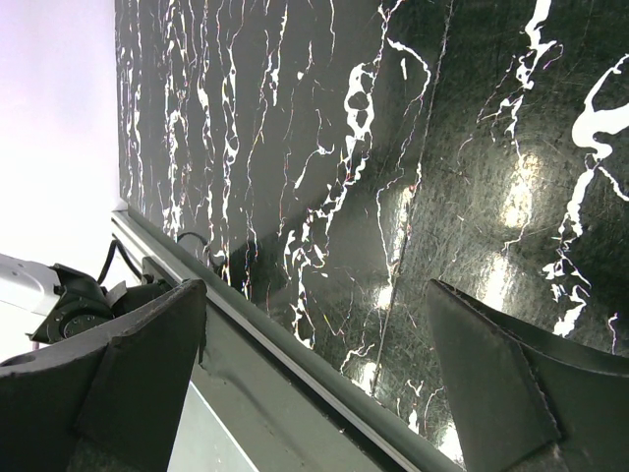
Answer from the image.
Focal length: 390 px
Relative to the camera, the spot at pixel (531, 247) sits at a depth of 7 in.
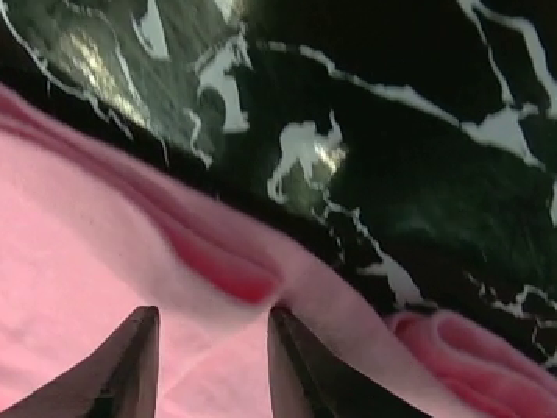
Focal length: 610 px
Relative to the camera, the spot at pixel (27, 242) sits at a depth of 6 in.
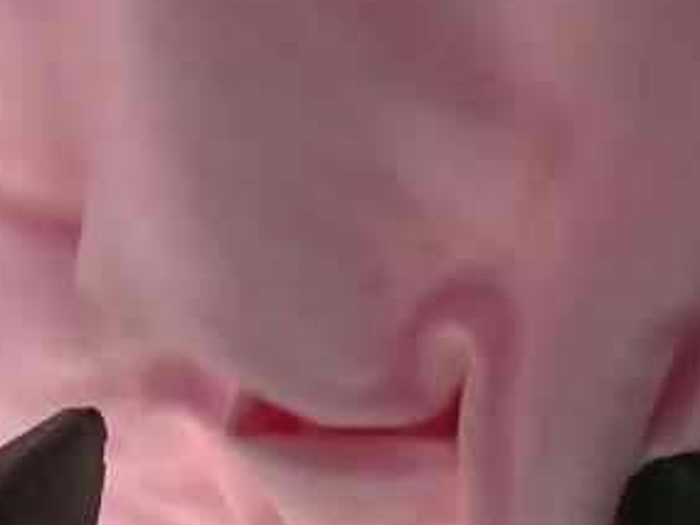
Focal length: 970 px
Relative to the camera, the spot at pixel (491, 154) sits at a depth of 5 in.
